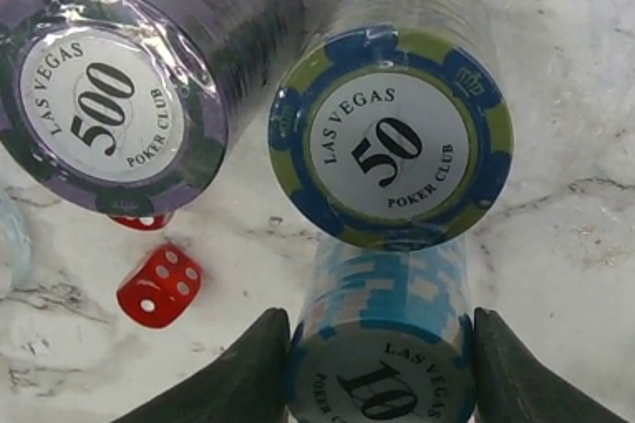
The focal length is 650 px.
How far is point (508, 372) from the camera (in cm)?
10.2
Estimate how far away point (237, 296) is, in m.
0.21
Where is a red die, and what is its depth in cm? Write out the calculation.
Pixel: (161, 291)
Edges: (133, 318), (190, 258)
Size in pixels = √((190 − 133)² + (318 − 258)²) = 83 px
True size ≈ 2.4 cm
Depth = focal length × true size ÷ size in pixels = 650 × 2.4 ÷ 83 = 18.8 cm
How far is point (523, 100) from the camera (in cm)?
16.7
